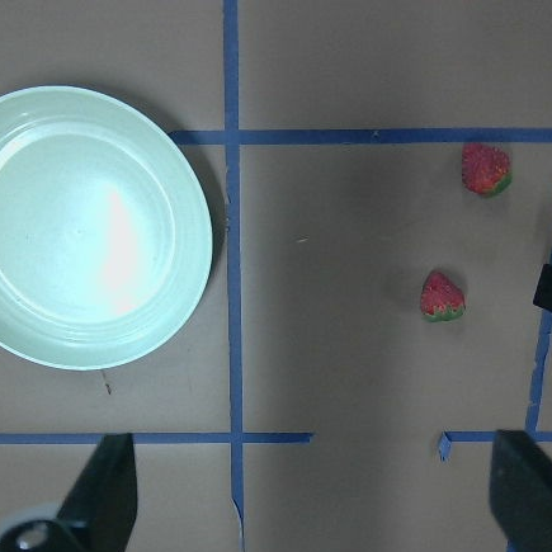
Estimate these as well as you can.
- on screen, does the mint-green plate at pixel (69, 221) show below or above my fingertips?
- above
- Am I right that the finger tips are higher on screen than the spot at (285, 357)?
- no
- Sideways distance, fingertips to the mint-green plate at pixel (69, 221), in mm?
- 161 mm to the left
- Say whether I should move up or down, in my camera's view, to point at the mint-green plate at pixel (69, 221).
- up
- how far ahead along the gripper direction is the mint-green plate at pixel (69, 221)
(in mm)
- approx. 276 mm
